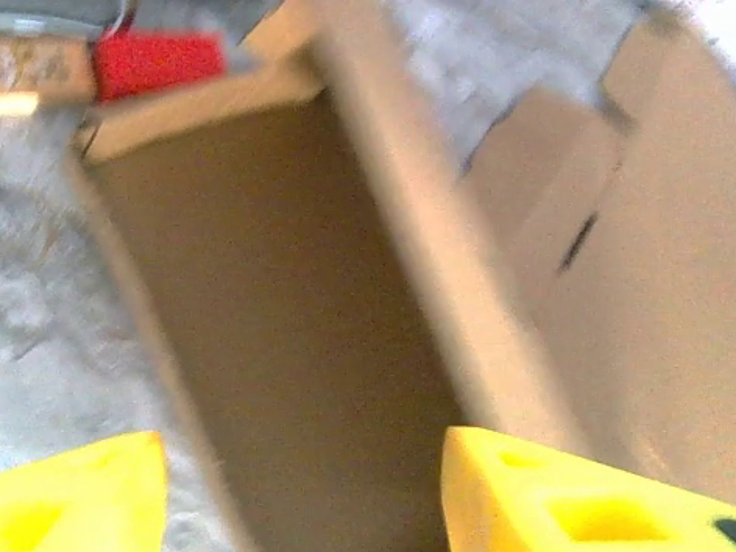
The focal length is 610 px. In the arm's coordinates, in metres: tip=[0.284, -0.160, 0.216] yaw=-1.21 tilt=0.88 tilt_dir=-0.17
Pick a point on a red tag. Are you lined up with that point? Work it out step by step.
Red tag: at (162, 63)
Spot straight below the gripper: (56, 428)
Offset right in the picture ≈ 0.025 m
Offset up in the picture ≈ 0.166 m
Picture right, in the arm's axes = (cos(yaw), sin(yaw)) = (cos(-1.21), sin(-1.21)) = (0.353, -0.936)
Picture up, in the arm's axes = (-sin(yaw), cos(yaw)) = (0.936, 0.353)
Move = offset right × picture right + offset up × picture up = 0.025 × (0.353, -0.936) + 0.166 × (0.936, 0.353) = (0.164, 0.035) m
Target = tip + move = (0.284, -0.160) + (0.164, 0.035) = (0.448, -0.125) m
Distance to move = √(0.164² + 0.035²) = 0.168 m
Lined up (within 0.02 m)? 0.168 ≥ 0.02, so no
